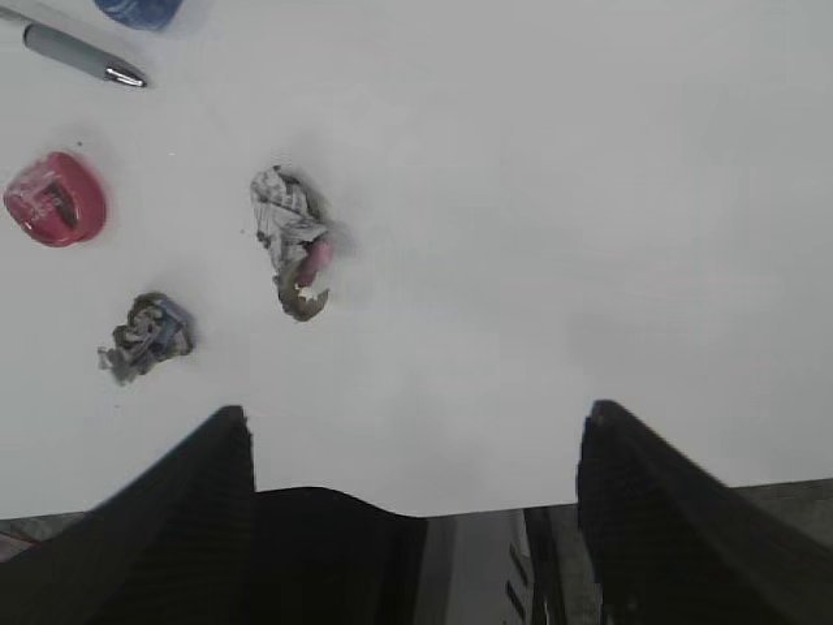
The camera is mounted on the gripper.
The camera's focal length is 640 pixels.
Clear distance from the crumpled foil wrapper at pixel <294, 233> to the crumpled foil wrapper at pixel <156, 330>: 2 in
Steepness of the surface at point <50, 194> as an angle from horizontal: 13 deg
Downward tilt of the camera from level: 73 deg
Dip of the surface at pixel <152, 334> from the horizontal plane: 42 deg
